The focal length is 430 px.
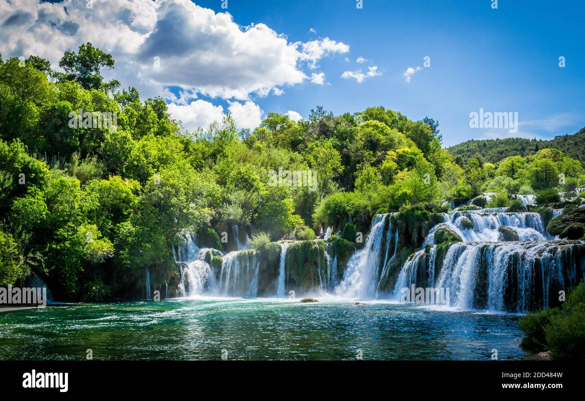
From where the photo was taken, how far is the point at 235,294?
3756 centimetres

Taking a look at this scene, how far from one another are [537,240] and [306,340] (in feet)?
57.1

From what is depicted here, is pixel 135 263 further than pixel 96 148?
No

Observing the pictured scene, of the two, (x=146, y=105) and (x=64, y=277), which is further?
(x=146, y=105)

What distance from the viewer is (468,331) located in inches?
685

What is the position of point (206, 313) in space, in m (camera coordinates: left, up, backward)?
(5.03, -6.57, -25.05)

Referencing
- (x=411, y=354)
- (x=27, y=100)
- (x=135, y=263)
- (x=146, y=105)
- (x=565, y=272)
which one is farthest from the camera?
(x=146, y=105)

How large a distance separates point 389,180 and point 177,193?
35718 mm

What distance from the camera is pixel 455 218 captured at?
112 feet

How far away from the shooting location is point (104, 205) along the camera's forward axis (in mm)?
34656

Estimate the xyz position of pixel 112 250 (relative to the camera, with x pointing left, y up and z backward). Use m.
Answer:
(13.28, -3.65, -31.61)

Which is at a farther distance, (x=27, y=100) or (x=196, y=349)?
(x=27, y=100)

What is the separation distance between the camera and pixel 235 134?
6719 cm

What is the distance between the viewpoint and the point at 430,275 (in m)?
28.8

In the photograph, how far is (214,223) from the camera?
45.1 metres

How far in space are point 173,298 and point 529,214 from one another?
2829 cm

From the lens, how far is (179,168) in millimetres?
44031

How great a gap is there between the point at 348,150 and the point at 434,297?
42.2 meters

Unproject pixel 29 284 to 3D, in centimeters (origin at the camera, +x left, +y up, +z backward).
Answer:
(1795, -571, -2928)

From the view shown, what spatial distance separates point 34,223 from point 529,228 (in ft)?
113

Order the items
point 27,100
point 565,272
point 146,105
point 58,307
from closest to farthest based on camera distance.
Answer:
1. point 565,272
2. point 58,307
3. point 27,100
4. point 146,105

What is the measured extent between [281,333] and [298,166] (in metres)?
45.1
